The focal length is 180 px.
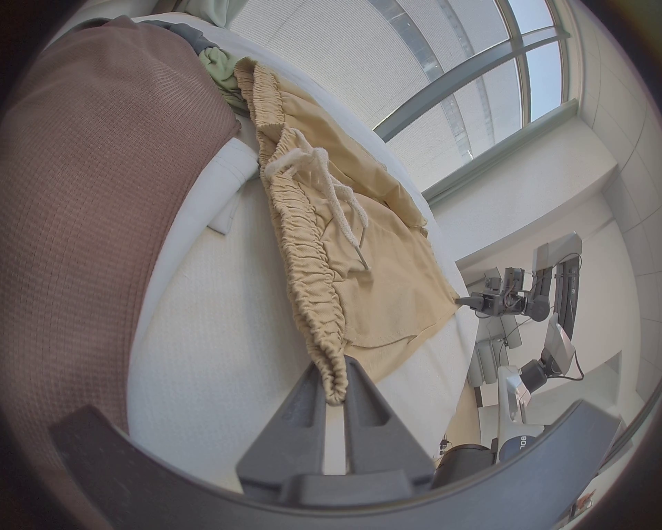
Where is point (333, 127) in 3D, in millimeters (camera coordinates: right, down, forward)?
(2, -136, 148)

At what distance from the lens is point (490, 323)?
5.992 ft

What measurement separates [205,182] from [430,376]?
29.8cm

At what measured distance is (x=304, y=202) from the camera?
0.379 feet

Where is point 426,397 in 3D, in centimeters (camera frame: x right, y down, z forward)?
(11.4, 15.6, 16.6)

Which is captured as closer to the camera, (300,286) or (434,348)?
(300,286)

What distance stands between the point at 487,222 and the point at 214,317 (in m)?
2.302

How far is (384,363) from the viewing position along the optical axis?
13.2cm

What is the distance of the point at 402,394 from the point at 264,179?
0.212 m

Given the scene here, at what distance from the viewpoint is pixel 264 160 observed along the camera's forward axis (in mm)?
116

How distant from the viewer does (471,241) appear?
1635 mm

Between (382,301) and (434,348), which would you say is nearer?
(382,301)

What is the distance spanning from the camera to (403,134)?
117.2 cm

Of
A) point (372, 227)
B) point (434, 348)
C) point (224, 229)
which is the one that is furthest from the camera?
point (434, 348)

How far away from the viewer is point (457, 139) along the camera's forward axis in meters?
1.236

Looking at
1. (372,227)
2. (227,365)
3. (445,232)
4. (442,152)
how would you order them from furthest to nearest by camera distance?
(445,232) > (442,152) > (372,227) > (227,365)

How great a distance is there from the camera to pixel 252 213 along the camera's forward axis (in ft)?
0.378

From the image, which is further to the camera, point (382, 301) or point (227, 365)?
point (382, 301)

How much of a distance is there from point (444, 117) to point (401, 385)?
182.2cm

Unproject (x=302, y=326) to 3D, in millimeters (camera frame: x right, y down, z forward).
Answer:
(-13, 29, 83)

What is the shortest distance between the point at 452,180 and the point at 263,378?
225.2cm

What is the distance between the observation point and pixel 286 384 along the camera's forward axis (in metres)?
0.078

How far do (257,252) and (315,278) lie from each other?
42 mm
